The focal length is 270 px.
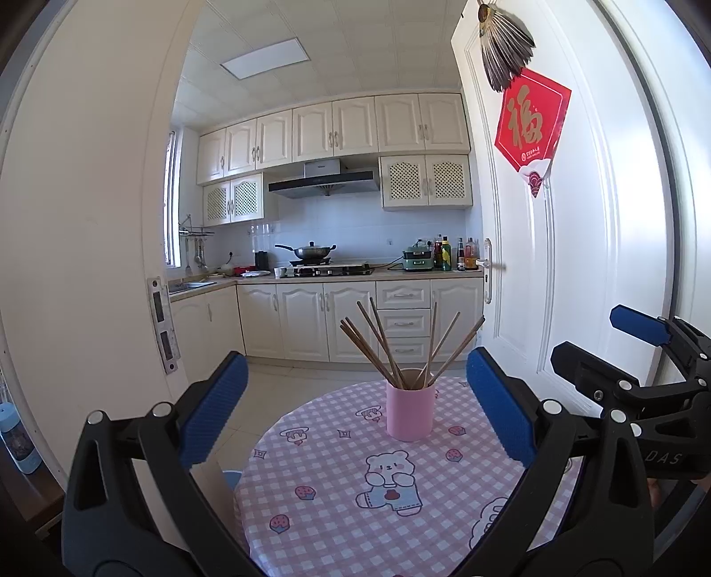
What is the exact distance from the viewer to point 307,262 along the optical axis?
7.659 ft

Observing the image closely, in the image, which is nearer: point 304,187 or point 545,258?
point 545,258

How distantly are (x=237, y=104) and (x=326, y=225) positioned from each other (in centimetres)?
143.9

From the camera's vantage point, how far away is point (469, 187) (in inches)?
80.84

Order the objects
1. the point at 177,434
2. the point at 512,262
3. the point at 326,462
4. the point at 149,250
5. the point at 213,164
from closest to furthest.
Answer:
the point at 177,434, the point at 149,250, the point at 326,462, the point at 512,262, the point at 213,164

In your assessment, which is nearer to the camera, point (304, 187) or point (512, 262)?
point (512, 262)

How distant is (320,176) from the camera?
2.177 metres

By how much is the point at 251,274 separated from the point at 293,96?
64.26 inches

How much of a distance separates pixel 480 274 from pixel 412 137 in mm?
1194

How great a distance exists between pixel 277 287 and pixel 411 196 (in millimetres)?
1311

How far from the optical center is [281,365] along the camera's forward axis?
2237mm

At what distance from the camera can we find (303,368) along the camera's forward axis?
2.188 metres

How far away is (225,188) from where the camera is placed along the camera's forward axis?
7.921 feet

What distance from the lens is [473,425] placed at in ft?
1.326

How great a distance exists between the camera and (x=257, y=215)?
7.821ft

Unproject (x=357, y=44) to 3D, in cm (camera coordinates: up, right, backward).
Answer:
(147.0, -0.2, -130.6)

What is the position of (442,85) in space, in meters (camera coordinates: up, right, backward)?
(1.560, 0.700, -1.807)

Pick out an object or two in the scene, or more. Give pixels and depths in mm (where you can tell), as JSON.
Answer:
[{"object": "pink checked bear-print cloth", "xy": [329, 511]}, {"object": "tall pink cylindrical cup", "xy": [410, 416], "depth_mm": 386}]
